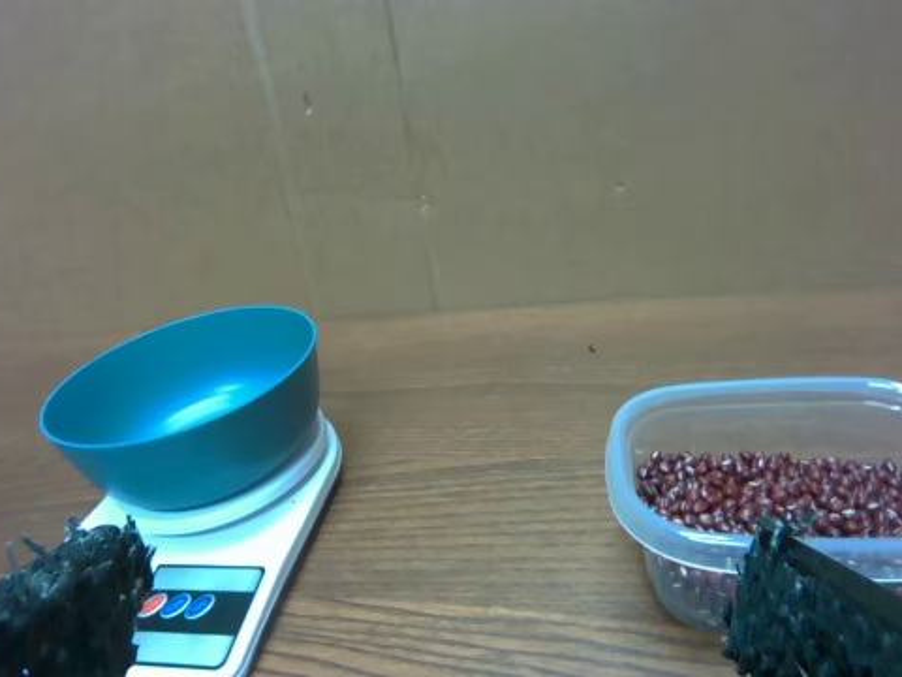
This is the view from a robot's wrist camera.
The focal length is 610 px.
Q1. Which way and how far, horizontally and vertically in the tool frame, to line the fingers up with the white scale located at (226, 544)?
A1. left: 12.8 cm / down: 17.9 cm

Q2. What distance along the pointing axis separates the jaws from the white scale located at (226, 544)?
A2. about 19.1 cm

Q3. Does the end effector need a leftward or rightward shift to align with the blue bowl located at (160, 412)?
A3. left

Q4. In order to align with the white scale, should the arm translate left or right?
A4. left

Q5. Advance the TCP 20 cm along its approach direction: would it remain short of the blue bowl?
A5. yes

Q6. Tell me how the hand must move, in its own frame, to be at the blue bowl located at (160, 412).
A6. left: 20.9 cm / down: 15.9 cm / forward: 29.8 cm

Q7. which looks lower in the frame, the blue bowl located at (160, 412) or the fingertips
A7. the fingertips

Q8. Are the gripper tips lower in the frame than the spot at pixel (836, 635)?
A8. no

